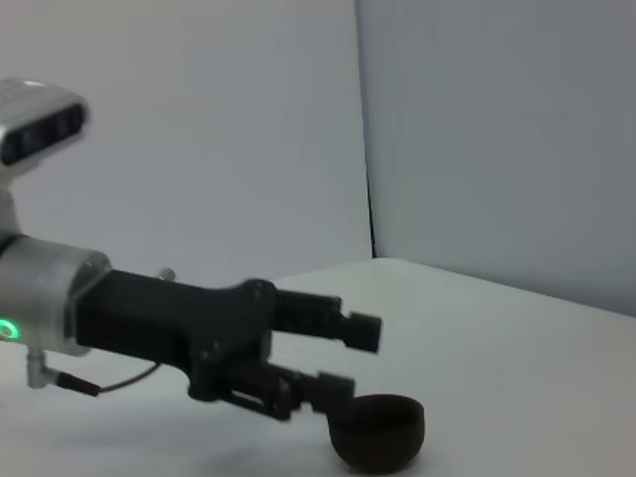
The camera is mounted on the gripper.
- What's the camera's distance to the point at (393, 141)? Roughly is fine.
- Approximately 91 centimeters.
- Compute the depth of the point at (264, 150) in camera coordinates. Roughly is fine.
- 89 centimeters, roughly.
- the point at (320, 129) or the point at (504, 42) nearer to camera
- The point at (504, 42) is the nearer one.
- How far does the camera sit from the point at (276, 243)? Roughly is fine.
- Roughly 91 centimeters.
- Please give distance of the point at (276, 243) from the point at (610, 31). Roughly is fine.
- It's about 38 centimeters.
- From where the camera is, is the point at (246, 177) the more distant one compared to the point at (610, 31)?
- Yes
